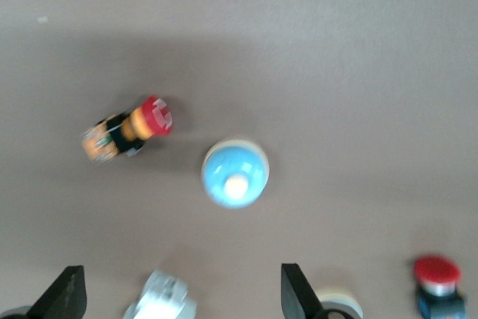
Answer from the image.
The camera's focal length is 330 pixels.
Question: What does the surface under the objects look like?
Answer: It is a plain, mostly smooth grey surface with soft shadows on it.

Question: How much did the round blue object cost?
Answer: Can't tell from the photo.

Question: Does the point at pixel (x=439, y=285) lie closer than 200 millimetres to the tips of the claw? Answer in JSON.
Answer: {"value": false}

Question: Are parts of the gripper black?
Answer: Yes, they are.

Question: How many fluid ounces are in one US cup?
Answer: 8 fluid ounces.

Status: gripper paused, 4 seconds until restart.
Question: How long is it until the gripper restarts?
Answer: It restarts in 4 seconds.

